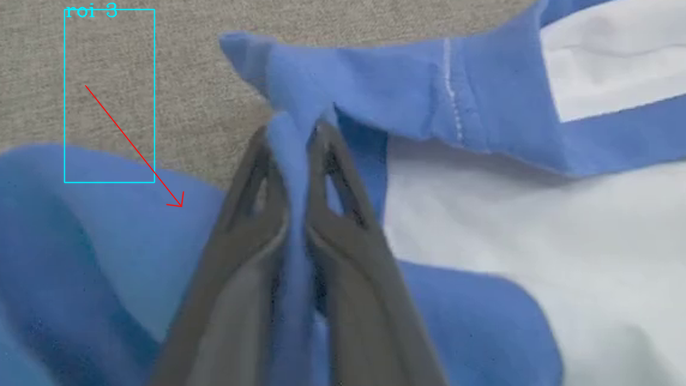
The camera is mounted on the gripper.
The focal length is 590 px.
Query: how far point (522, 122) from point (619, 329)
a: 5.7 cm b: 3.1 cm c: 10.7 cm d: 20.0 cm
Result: a
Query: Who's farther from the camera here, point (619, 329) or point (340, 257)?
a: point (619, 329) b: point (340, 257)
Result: a
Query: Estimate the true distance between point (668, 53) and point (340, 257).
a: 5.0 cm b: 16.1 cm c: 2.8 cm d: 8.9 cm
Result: b
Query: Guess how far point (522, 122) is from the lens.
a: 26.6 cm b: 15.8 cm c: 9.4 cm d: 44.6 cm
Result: b
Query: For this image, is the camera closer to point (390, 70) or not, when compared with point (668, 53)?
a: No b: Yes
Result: b
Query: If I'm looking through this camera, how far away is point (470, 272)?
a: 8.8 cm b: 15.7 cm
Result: b
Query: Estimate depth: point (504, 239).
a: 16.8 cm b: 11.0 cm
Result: a
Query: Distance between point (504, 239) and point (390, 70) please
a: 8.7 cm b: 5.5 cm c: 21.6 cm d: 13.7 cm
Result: b
